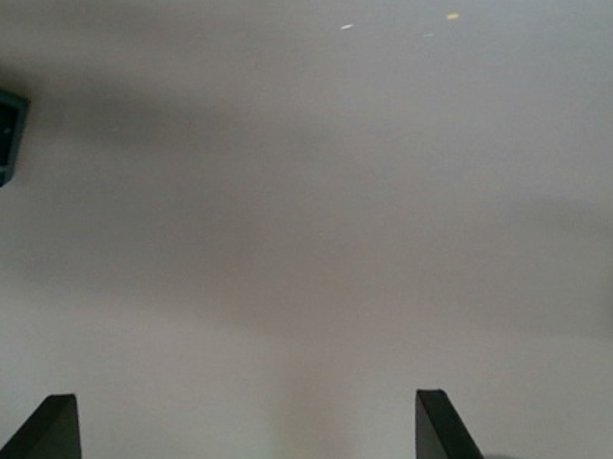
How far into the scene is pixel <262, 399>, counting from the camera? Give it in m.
The depth is 0.599 meters.

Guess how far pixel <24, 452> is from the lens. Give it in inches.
4.8 inches.

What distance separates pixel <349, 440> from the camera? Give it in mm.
626 millimeters, roughly.

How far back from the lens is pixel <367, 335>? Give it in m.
0.563 meters from the camera.

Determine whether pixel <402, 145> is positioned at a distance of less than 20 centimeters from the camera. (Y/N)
N

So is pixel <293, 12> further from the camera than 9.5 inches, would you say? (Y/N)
Y

